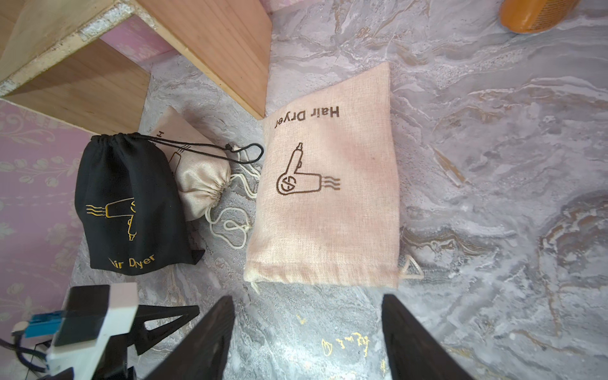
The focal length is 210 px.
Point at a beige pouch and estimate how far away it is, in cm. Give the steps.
Location: (326, 234)
Opposite edges: (321, 283), (329, 87)
Size in pixels = sqrt((329 - 321)**2 + (283 - 87)**2) = 196 px
Actual size ~ 22.5 cm
Distance = focal length * actual size / size in pixels = 210 * 22.5 / 196 = 24.1 cm
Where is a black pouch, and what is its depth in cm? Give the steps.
Location: (129, 210)
Opposite edges: (115, 135), (150, 271)
Size in pixels = sqrt((150 - 115)**2 + (271 - 135)**2) = 140 px
Actual size ~ 19.7 cm
Distance = focal length * actual size / size in pixels = 210 * 19.7 / 140 = 29.6 cm
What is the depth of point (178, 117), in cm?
41.5
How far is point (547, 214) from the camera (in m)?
0.209
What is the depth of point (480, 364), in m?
0.205
